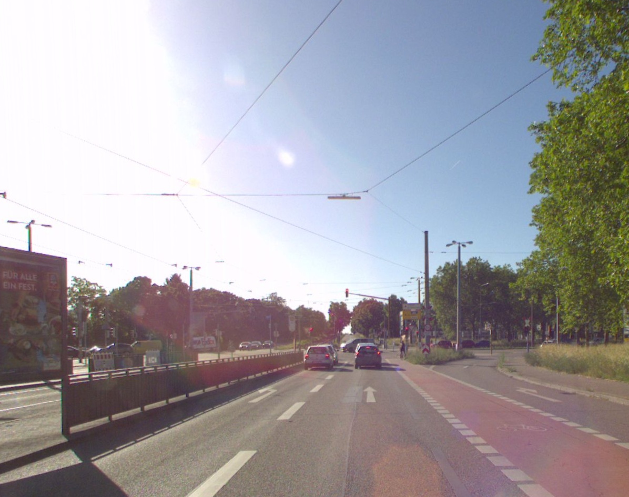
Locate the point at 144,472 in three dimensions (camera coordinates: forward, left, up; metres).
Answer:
(6.17, 2.10, -2.73)

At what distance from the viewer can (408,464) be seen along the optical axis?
6076mm

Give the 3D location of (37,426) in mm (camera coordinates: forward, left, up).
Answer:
(9414, 5013, -3218)

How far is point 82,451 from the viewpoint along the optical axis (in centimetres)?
750

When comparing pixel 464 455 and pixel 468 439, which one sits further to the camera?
pixel 468 439

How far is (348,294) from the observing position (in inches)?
2065

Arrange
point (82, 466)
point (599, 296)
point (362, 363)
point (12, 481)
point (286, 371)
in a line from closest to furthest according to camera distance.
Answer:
1. point (12, 481)
2. point (82, 466)
3. point (286, 371)
4. point (362, 363)
5. point (599, 296)

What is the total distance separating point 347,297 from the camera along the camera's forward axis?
52438 millimetres

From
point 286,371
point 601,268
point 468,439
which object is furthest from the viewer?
point 601,268

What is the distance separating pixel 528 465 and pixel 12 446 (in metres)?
7.29

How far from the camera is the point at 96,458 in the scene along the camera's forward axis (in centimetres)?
700

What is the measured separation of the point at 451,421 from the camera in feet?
31.0

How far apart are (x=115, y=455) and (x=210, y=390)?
893 centimetres

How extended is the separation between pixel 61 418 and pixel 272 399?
5.39 metres

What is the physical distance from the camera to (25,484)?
5.81 m

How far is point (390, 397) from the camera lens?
45.9 ft

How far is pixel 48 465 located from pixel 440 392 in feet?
38.2

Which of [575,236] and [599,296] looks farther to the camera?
[599,296]

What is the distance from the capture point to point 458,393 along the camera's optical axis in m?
14.9

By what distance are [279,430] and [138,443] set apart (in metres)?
2.34

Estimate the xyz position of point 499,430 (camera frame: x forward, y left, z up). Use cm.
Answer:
(825, -324, -310)

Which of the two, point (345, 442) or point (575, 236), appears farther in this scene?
point (575, 236)

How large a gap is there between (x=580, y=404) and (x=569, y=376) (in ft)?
29.6
